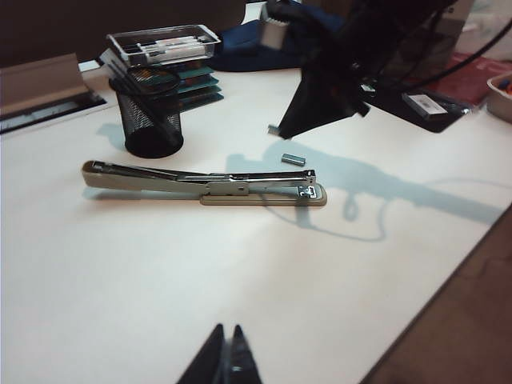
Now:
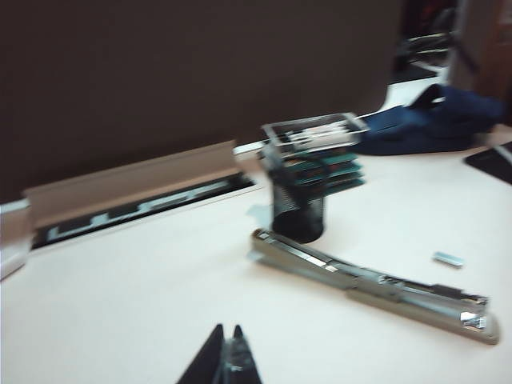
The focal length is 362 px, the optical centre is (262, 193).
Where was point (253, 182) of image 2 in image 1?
[103, 101]
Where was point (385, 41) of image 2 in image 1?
out of view
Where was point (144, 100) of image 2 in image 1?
out of view
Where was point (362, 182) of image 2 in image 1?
[220, 97]
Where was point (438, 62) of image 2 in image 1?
out of view
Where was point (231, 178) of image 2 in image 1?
[79, 98]
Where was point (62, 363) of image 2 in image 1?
out of view
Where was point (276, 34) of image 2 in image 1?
out of view
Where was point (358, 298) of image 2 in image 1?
[213, 199]
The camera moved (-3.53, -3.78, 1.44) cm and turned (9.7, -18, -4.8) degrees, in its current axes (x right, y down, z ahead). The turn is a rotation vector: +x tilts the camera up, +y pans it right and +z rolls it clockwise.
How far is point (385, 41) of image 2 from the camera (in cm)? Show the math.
In image 1: out of view, so can't triangulate
Estimated depth ≈ 80.5 cm
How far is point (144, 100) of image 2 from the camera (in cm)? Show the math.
In image 1: out of view, so can't triangulate
Estimated depth ≈ 63.4 cm
